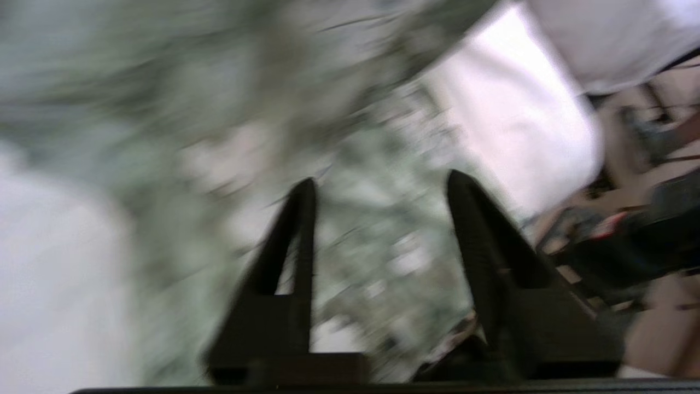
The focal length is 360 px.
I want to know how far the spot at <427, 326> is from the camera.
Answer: Depth: 34.3 cm.
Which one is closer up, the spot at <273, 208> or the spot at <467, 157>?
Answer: The spot at <273, 208> is closest.
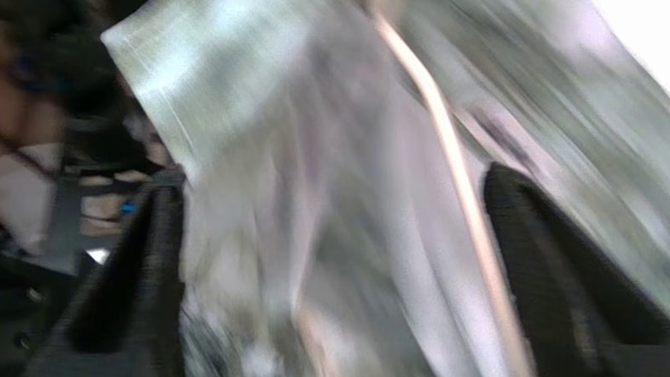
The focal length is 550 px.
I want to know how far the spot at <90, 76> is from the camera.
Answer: Depth: 52.7 cm.
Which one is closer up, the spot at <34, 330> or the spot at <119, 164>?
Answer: The spot at <34, 330> is closest.
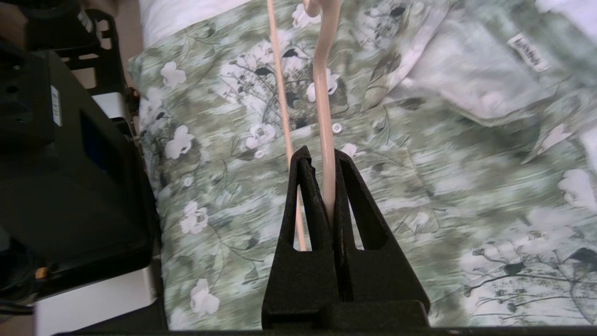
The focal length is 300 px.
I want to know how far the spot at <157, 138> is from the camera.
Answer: Depth: 43.1 cm.
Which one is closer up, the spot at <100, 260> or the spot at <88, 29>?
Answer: The spot at <100, 260> is closest.
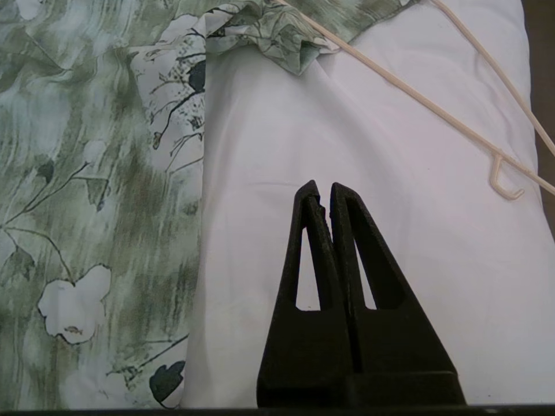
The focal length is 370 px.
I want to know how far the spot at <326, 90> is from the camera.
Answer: Depth: 25.6 cm.
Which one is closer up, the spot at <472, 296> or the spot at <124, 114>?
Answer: The spot at <472, 296> is closest.
